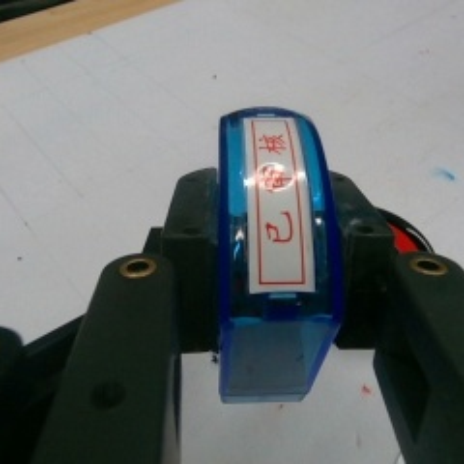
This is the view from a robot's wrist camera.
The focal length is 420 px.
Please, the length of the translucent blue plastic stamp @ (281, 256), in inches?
3.0 inches

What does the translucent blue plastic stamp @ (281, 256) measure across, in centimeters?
2.5 centimeters

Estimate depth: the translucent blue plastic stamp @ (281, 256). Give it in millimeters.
85 millimeters

